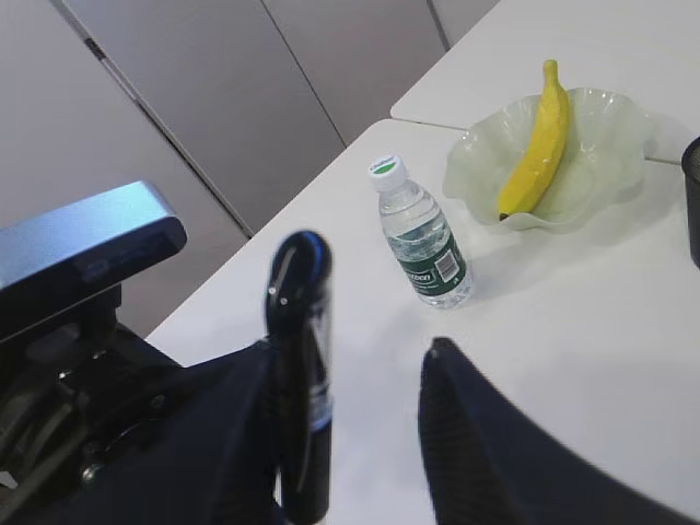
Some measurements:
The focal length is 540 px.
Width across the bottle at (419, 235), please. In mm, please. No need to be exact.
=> roughly 57 mm
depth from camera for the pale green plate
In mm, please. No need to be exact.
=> roughly 599 mm
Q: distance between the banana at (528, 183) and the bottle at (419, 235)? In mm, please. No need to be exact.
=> roughly 163 mm
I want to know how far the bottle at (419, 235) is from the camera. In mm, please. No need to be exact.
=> roughly 497 mm
